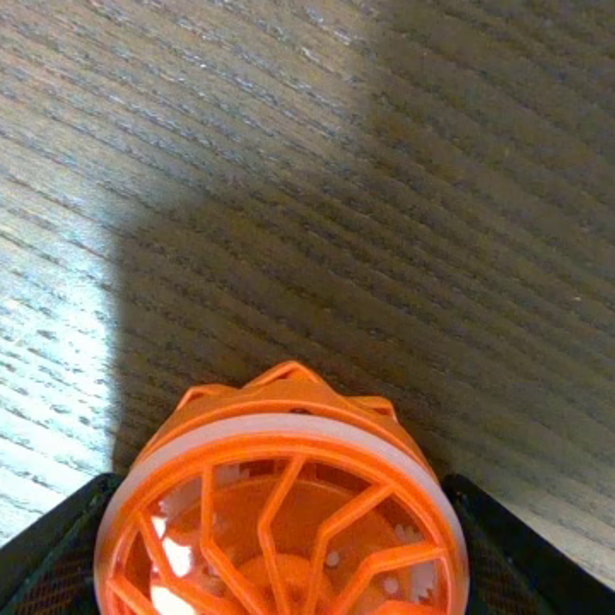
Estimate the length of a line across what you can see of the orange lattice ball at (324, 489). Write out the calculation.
Actual size ≈ 4.4 cm
Endpoints: (118, 489), (441, 489)
Size in the image = 441 - 118 = 323 px
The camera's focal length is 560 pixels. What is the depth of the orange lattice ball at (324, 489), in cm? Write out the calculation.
Depth = focal length × actual size / size in the image = 560 × 4.4 / 323 = 7.6 cm
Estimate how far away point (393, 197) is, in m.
0.083
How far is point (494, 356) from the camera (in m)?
0.089
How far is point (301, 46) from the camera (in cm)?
7.8
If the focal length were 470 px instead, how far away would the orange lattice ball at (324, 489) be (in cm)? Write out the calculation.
Depth = focal length × actual size / size in the image = 470 × 4.4 / 323 = 6.4 cm
